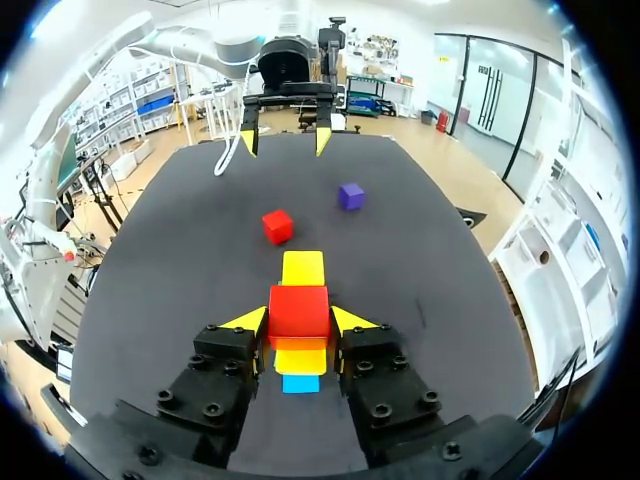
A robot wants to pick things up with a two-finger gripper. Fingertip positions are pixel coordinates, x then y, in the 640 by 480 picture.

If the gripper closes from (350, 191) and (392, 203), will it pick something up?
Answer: No

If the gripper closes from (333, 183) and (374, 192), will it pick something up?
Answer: No

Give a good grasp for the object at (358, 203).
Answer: [[327, 195], [372, 206]]

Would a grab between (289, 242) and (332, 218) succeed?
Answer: No

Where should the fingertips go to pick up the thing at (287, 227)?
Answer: [[260, 238], [295, 224]]

